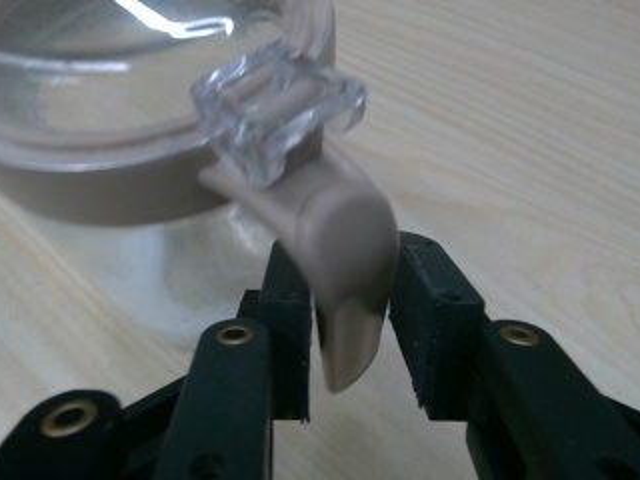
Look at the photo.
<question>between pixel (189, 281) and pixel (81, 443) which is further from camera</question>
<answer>pixel (189, 281)</answer>
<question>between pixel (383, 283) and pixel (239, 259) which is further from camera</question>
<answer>pixel (239, 259)</answer>
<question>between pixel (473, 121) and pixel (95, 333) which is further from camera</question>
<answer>pixel (473, 121)</answer>
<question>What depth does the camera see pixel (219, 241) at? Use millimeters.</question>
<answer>160 mm</answer>
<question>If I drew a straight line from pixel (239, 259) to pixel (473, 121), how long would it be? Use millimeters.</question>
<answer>125 mm</answer>
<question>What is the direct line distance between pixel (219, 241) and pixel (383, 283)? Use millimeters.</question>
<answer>87 mm</answer>
